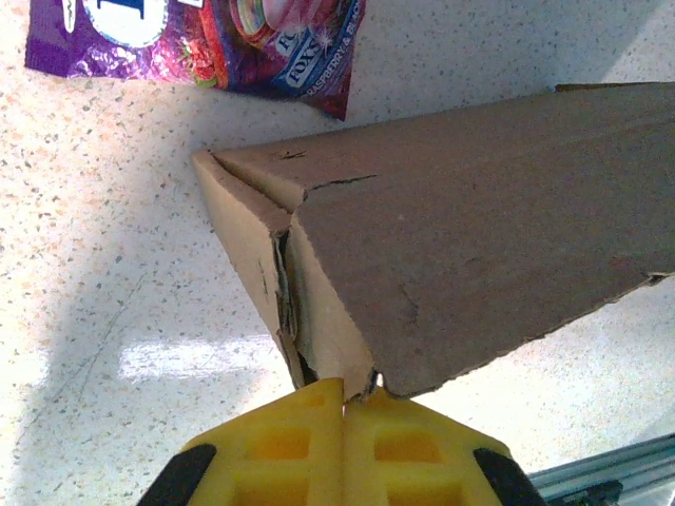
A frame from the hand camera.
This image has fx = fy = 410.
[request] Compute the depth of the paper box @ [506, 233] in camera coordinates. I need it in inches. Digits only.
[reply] 4.2
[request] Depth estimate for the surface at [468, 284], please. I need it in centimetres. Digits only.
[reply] 9.1
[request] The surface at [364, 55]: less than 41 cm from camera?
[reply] Yes.
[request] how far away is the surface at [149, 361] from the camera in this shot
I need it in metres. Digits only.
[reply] 0.257
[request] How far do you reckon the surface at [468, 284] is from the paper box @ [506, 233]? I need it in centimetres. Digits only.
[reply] 2.4
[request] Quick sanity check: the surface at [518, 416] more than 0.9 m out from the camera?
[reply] No.
